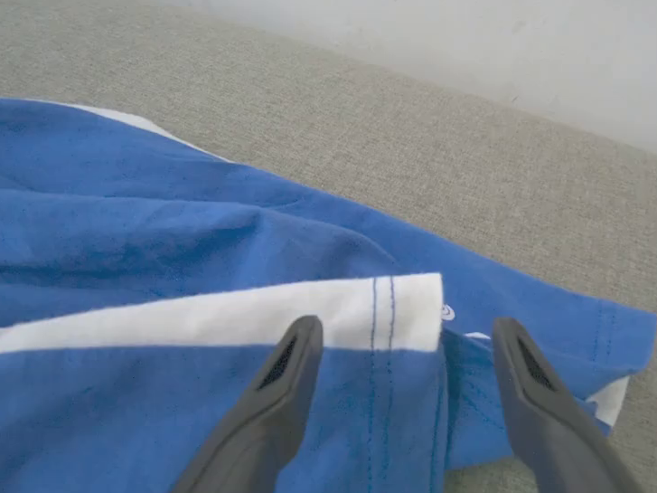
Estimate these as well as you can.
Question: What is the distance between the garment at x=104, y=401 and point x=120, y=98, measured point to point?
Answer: 19 centimeters.

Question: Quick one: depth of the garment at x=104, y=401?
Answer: 12 centimeters.

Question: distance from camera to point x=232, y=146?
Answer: 24 centimeters.

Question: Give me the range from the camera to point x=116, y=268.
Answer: 16 centimeters.

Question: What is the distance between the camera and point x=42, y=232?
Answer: 16 centimeters.

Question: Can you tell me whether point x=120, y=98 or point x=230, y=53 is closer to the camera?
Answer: Point x=120, y=98.

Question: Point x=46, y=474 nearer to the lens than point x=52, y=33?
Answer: Yes.

